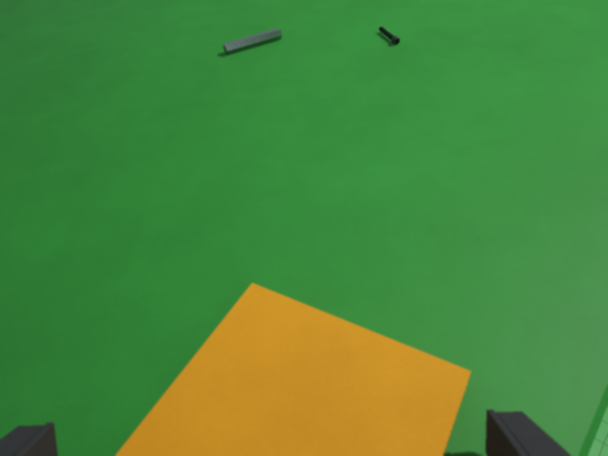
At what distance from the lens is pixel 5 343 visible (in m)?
0.15

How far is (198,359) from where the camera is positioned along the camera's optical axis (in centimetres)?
13.0

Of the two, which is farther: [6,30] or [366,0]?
[6,30]

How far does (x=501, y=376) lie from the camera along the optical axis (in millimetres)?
123

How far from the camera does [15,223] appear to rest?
0.630 feet

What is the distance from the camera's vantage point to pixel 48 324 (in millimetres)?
151

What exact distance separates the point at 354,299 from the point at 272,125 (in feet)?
0.38

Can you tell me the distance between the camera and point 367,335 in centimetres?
13.0

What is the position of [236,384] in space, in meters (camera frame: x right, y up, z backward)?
(-0.018, -0.042, -0.123)

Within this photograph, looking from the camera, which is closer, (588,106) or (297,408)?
(297,408)

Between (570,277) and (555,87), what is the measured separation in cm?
12.5

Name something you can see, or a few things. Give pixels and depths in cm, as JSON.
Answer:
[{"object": "bolt", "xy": [389, 36], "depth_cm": 28.4}, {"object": "tile", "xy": [302, 390], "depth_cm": 12.0}]

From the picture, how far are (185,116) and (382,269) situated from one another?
5.75 inches

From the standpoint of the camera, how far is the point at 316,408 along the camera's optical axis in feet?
0.38

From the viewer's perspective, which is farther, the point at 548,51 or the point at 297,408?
the point at 548,51

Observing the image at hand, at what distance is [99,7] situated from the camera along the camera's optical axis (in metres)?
0.40

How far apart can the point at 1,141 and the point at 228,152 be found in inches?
5.12

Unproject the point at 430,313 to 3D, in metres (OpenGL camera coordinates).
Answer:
(0.038, -0.026, -0.139)
